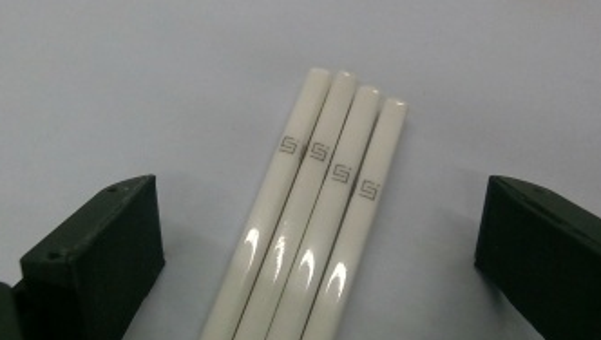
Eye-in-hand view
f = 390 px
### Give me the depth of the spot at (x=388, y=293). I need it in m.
~0.098 metres.

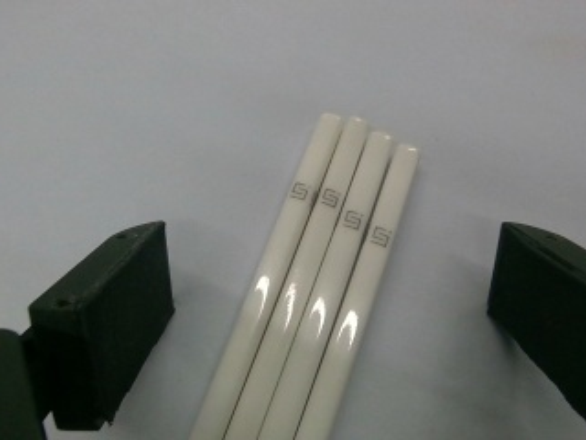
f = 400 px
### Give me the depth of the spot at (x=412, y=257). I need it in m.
~0.107 metres.

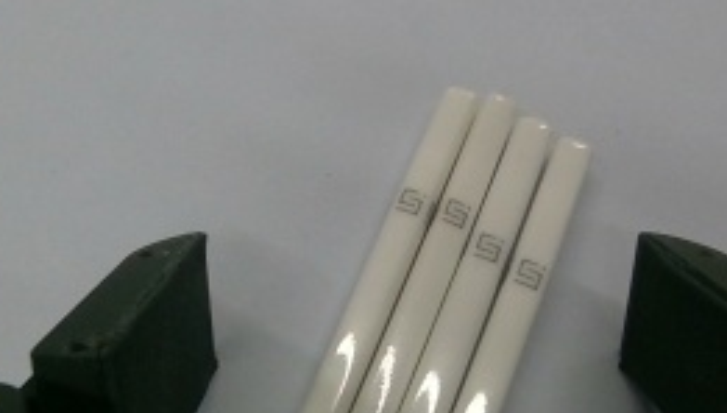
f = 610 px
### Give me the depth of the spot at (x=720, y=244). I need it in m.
~0.114 metres.

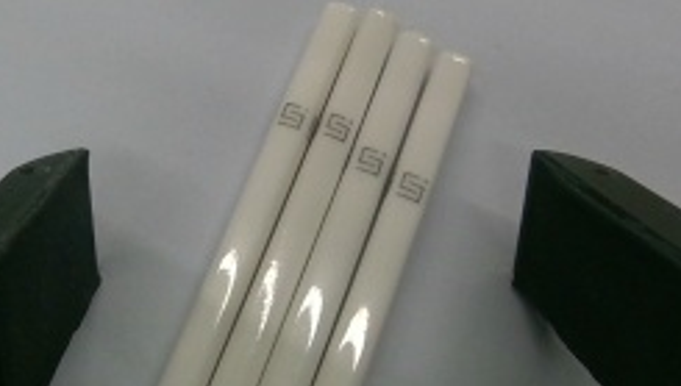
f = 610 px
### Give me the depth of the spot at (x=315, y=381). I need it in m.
~0.093 metres.

